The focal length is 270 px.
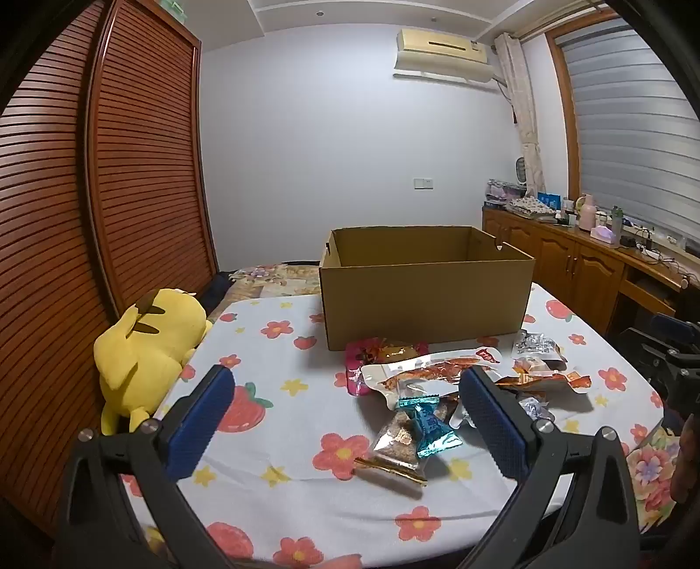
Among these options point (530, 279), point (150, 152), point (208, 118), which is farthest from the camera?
point (208, 118)

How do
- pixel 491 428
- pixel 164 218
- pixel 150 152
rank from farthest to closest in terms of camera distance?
1. pixel 164 218
2. pixel 150 152
3. pixel 491 428

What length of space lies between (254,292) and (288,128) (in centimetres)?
148.5

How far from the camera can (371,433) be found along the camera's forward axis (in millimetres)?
236

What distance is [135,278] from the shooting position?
0.646 meters

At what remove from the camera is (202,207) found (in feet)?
3.701

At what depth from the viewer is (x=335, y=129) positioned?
188.8 cm

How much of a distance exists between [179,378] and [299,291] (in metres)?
0.950

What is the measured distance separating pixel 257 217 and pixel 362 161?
3.279ft

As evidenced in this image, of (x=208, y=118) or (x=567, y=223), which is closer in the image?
(x=567, y=223)

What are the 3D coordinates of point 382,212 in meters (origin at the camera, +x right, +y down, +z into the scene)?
(0.293, -0.659, 2.198)

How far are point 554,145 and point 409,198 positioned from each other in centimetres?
138.5

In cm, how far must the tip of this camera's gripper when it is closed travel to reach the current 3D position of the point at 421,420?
12.1

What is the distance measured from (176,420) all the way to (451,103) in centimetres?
259.9

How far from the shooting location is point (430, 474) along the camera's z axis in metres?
0.185

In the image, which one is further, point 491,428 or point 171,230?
point 171,230

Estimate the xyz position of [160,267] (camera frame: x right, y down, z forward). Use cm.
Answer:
(-67.4, -8.2, 79.1)

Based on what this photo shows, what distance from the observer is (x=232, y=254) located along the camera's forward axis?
7.415ft

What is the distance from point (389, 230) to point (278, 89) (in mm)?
2033

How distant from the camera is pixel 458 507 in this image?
148mm

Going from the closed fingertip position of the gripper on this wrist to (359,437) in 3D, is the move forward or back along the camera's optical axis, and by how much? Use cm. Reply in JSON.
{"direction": "forward", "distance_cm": 10.2}

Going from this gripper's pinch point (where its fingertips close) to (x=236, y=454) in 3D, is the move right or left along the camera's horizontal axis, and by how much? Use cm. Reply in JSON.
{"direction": "left", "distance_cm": 10.8}

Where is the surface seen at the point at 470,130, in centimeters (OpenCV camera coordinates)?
(109.8, -142.2, 190.5)

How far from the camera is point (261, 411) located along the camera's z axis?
0.266 metres

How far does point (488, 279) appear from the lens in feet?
1.063

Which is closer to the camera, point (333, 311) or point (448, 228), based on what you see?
point (333, 311)

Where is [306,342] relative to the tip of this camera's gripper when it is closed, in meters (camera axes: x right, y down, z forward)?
(-0.062, 0.044, 0.263)
